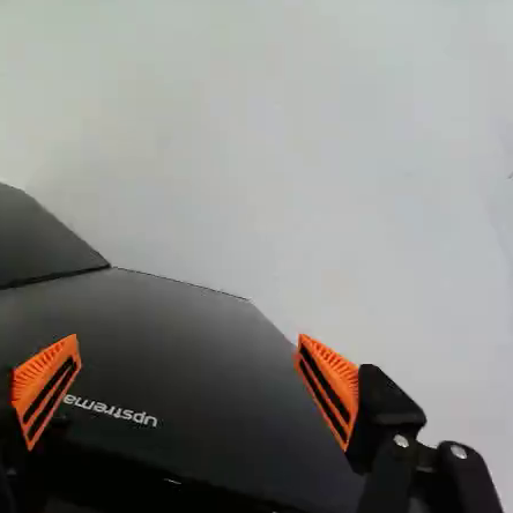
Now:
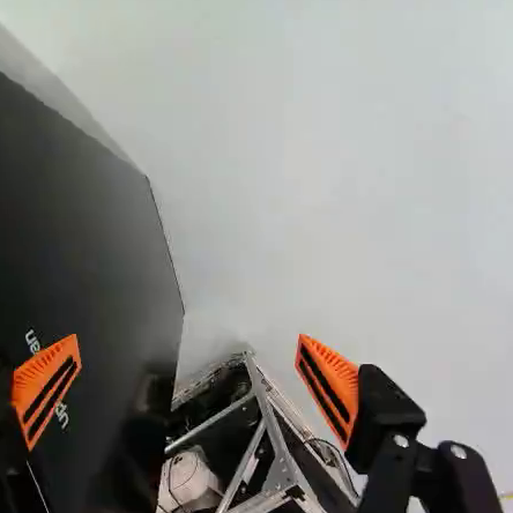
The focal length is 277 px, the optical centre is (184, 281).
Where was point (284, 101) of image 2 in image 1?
[233, 187]
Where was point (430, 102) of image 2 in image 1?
[368, 167]
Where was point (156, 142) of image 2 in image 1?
[124, 238]
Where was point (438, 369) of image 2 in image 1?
[441, 415]
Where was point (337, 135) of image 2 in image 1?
[288, 209]
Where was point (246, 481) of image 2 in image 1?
out of view
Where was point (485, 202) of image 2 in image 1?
[446, 246]
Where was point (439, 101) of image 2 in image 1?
[377, 164]
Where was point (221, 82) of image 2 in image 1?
[174, 180]
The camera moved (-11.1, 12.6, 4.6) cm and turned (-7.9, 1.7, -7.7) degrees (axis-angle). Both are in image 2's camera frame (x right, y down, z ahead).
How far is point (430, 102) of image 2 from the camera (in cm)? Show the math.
Match in image 1: (368, 167)
Lens distortion: too large to triangulate
Depth by eye ≈ 78.0 cm
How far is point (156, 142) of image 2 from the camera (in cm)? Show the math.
Match in image 1: (124, 238)
Lens distortion: small
With the camera's turn undone = (124, 238) rotated by (7.9, -1.7, 7.7) degrees = (122, 189)
Disparity in y = 189 − 142 = 47 px
Pixels from centre = 189 − 281 = -92 px
Depth = (focal length × move down − pixels from centre × move ahead) / disparity = (277 × 12.6 − (-92) × 4.6) / 47 = (3490.2 − (-423.2)) / 47 = 3913.4 / 47 = 83.3 cm
